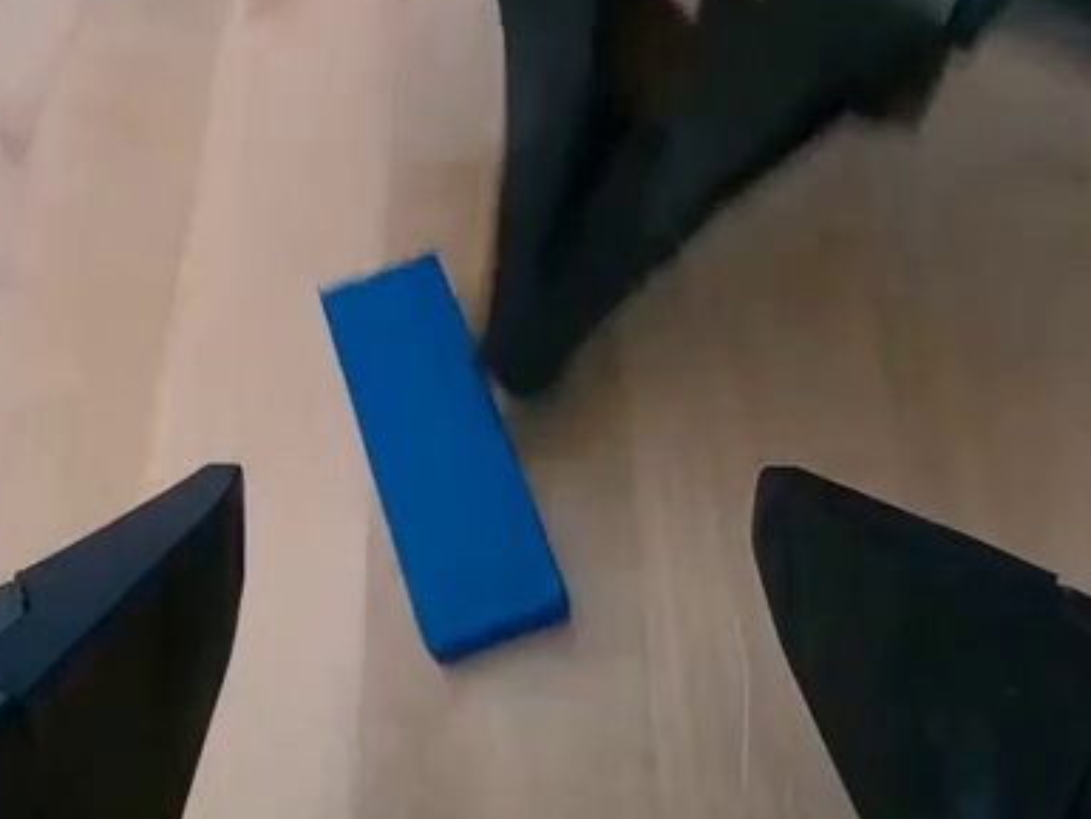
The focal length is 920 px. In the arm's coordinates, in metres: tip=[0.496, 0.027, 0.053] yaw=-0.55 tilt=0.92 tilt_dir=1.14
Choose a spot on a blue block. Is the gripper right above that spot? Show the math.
Blue block: pixel (483, 579)
Where the gripper would land: (524, 621)
Error right in the image: about -0.006 m
Error up in the image: about 0.007 m
Image right, in the arm's axes = (cos(yaw), sin(yaw)) = (cos(-0.55), sin(-0.55)) = (0.853, -0.523)
Image up, in the arm's axes = (-sin(yaw), cos(yaw)) = (0.523, 0.853)
Move = error right * image right + error up * image up = -0.006 * (0.853, -0.523) + 0.007 * (0.523, 0.853) = (-0.001, 0.009) m
Target = tip + move = (0.496, 0.027) + (-0.001, 0.009) = (0.495, 0.036) m
Distance to move = sqrt((-0.001)^2 + 0.009^2) = 0.009 m
Lined up (within 0.02 m)? 0.009 < 0.02, so yes
